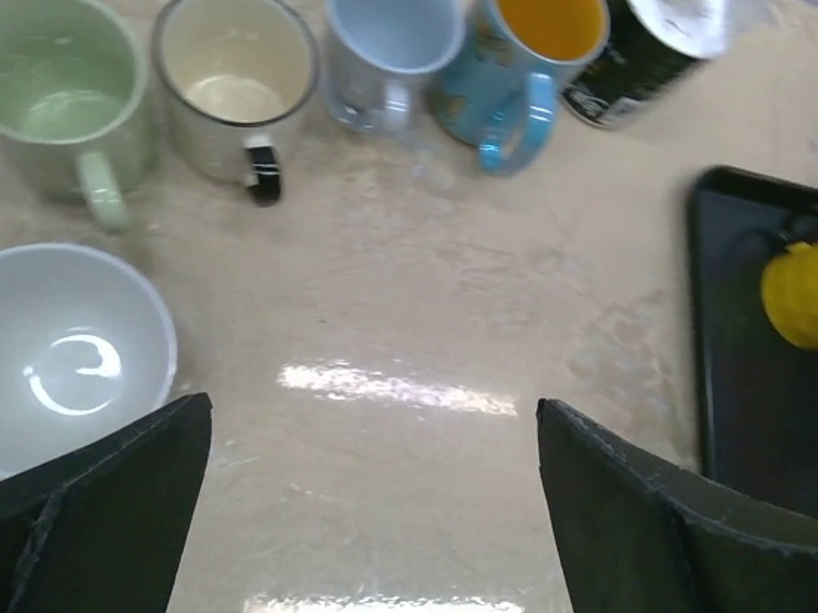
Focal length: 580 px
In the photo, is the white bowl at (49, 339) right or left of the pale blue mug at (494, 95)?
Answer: Left
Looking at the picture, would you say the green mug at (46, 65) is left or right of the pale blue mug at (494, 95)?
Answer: Left
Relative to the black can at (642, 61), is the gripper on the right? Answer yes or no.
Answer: No
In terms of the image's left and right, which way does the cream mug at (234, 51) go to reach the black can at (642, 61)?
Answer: Right
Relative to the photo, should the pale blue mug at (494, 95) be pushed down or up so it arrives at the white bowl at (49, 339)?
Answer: Down
